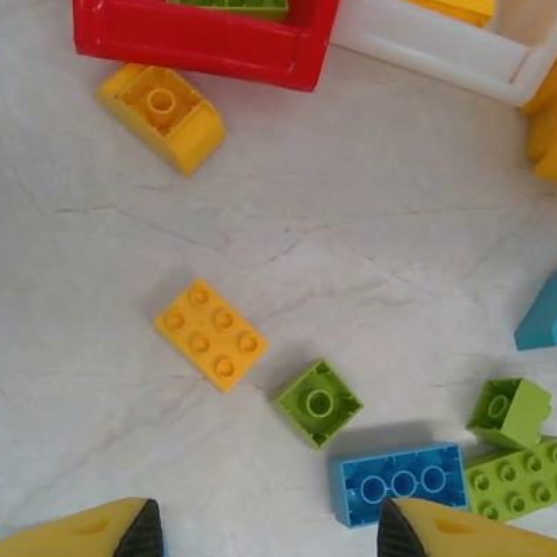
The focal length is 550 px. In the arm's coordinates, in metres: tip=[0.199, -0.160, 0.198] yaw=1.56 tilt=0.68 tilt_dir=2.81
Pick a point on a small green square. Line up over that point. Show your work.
Small green square: pixel (318, 402)
Going straight down, the gripper lands at: (176, 458)
Offset right in the picture ≈ 0.067 m
Offset up in the picture ≈ 0.026 m
Picture right, in the arm's axes = (cos(yaw), sin(yaw)) = (cos(1.56), sin(1.56)) = (0.011, 1.000)
Picture up, in the arm's axes = (-sin(yaw), cos(yaw)) = (-1.000, 0.011)
Move = offset right × picture right + offset up × picture up = 0.067 × (0.011, 1.000) + 0.026 × (-1.000, 0.011) = (-0.025, 0.067) m
New position = tip + move = (0.199, -0.160) + (-0.025, 0.067) = (0.174, -0.093) m
Distance to move = √((-0.025)² + 0.067²) = 0.072 m
Lined up already (within 0.02 m)? 0.072 ≥ 0.02, so no
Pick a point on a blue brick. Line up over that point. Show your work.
Blue brick: pixel (398, 483)
Going straight down, the gripper lands at: (176, 458)
Offset right in the picture ≈ 0.108 m
Offset up in the picture ≈ -0.014 m
Picture right, in the arm's axes = (cos(yaw), sin(yaw)) = (cos(1.56), sin(1.56)) = (0.011, 1.000)
Picture up, in the arm's axes = (-sin(yaw), cos(yaw)) = (-1.000, 0.011)
Move = offset right × picture right + offset up × picture up = 0.108 × (0.011, 1.000) + (-0.014) × (-1.000, 0.011) = (0.015, 0.108) m
New position = tip + move = (0.199, -0.160) + (0.015, 0.108) = (0.214, -0.052) m
Distance to move = √(0.015² + 0.108²) = 0.109 m
Lined up already (within 0.02 m)? 0.109 ≥ 0.02, so no
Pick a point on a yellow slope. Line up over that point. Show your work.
Yellow slope: pixel (163, 112)
Going straight down, the gripper lands at: (176, 458)
Offset right in the picture ≈ -0.012 m
Offset up in the picture ≈ 0.167 m
Picture right, in the arm's axes = (cos(yaw), sin(yaw)) = (cos(1.56), sin(1.56)) = (0.011, 1.000)
Picture up, in the arm's axes = (-sin(yaw), cos(yaw)) = (-1.000, 0.011)
Move = offset right × picture right + offset up × picture up = -0.012 × (0.011, 1.000) + 0.167 × (-1.000, 0.011) = (-0.167, -0.010) m
New position = tip + move = (0.199, -0.160) + (-0.167, -0.010) = (0.032, -0.170) m
Distance to move = √((-0.167)² + (-0.010)²) = 0.167 m
Lined up already (within 0.02 m)? 0.167 ≥ 0.02, so no
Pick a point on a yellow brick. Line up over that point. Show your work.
Yellow brick: pixel (210, 332)
Going straight down, the gripper lands at: (176, 458)
Offset right in the picture ≈ 0.013 m
Offset up in the picture ≈ 0.059 m
Picture right, in the arm's axes = (cos(yaw), sin(yaw)) = (cos(1.56), sin(1.56)) = (0.011, 1.000)
Picture up, in the arm's axes = (-sin(yaw), cos(yaw)) = (-1.000, 0.011)
Move = offset right × picture right + offset up × picture up = 0.013 × (0.011, 1.000) + 0.059 × (-1.000, 0.011) = (-0.059, 0.014) m
New position = tip + move = (0.199, -0.160) + (-0.059, 0.014) = (0.140, -0.146) m
Distance to move = √((-0.059)² + 0.014²) = 0.061 m
Lined up already (within 0.02 m)? 0.061 ≥ 0.02, so no
